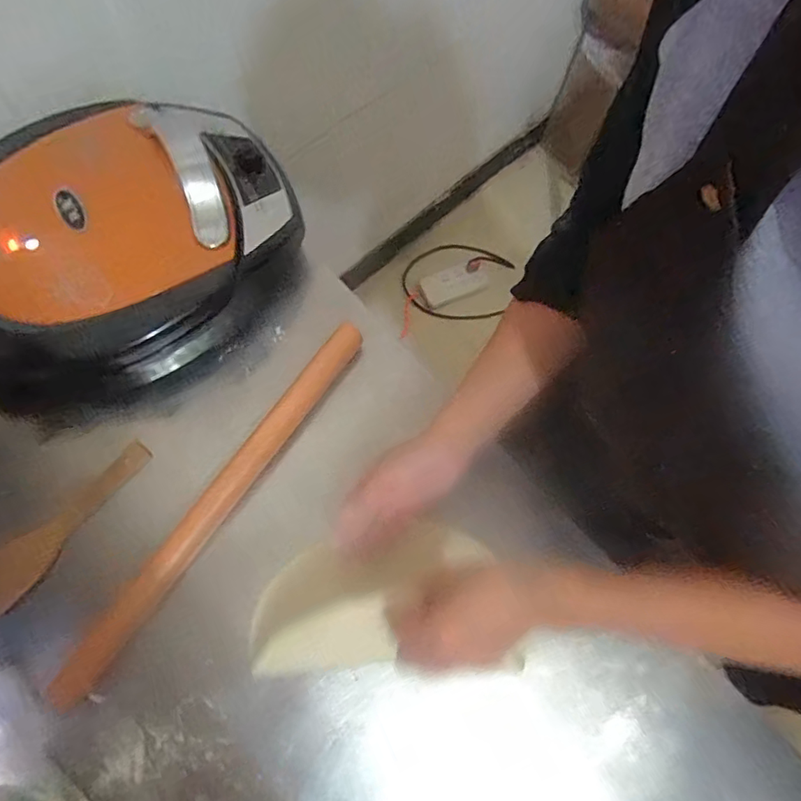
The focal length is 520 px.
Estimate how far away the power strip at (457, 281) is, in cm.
150.7
